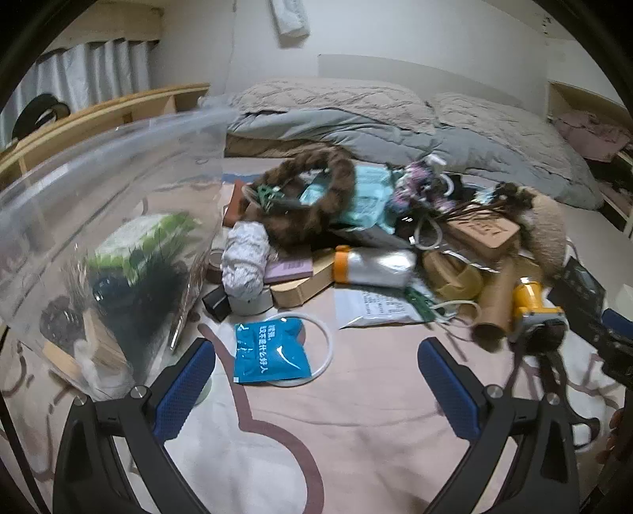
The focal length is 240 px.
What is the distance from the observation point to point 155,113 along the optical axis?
0.69 metres

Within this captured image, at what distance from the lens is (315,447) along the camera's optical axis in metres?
0.14

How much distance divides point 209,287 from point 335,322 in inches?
6.29

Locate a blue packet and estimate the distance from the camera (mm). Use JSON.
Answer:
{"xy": [271, 352], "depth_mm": 195}

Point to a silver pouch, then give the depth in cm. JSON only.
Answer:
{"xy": [376, 308], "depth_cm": 23.9}

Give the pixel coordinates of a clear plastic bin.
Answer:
(99, 222)

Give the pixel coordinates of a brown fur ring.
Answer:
(313, 198)

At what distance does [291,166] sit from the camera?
0.32 meters

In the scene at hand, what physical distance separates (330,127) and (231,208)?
50.9 centimetres

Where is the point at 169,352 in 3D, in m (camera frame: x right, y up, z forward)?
(-0.148, -0.083, 0.207)

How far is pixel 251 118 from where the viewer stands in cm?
64.8

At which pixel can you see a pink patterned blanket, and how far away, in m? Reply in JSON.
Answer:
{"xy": [356, 395], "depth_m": 0.174}

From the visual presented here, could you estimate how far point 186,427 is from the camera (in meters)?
0.15

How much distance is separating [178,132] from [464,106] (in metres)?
0.96

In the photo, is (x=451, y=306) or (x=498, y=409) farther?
(x=451, y=306)

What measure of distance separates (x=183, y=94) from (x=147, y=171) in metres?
1.07

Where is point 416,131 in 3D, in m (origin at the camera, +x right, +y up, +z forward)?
(0.323, 0.442, 0.626)

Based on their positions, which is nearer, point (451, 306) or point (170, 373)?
point (170, 373)

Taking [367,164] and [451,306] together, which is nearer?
[451,306]

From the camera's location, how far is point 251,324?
0.742 feet

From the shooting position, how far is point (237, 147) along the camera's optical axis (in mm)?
710

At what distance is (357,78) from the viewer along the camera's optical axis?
0.86 metres
